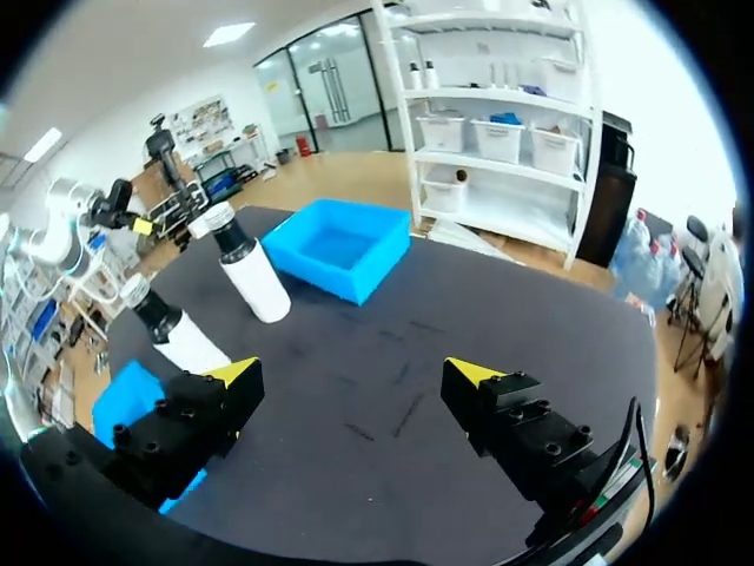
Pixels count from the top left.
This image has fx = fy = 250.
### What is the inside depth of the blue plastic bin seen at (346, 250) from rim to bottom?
About 6.9 cm.

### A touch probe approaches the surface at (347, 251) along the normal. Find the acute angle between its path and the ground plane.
About 88°.

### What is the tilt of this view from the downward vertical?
About 46°.

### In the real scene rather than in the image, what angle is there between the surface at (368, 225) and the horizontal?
About 83°.

